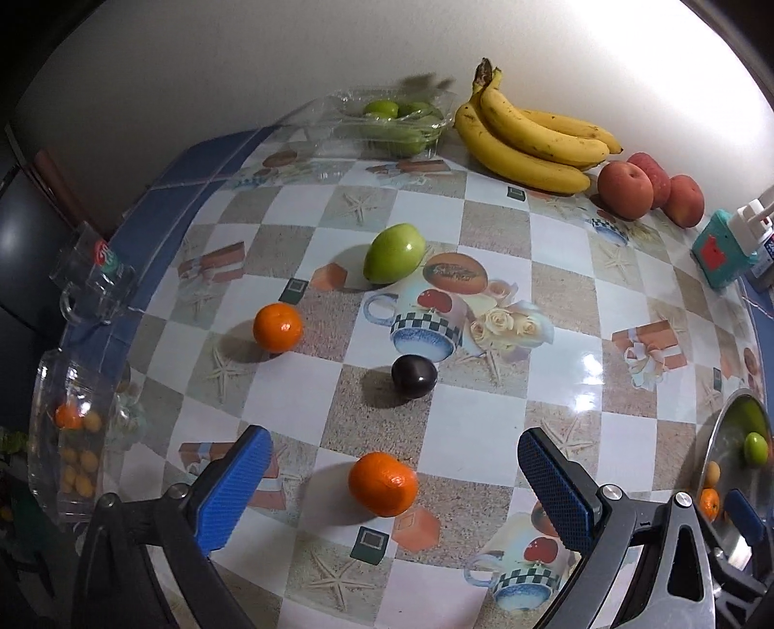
Suppose a haze effect is added that grows stronger toward the top of the picture; which of the dark plum or the green fruit @ (394, 253) looks hazier?
[A] the green fruit
[B] the dark plum
A
If a horizontal line swept up the image from its bottom edge, which would it touch first, the dark plum or the green fruit @ (394, 253)?
[A] the green fruit
[B] the dark plum
B
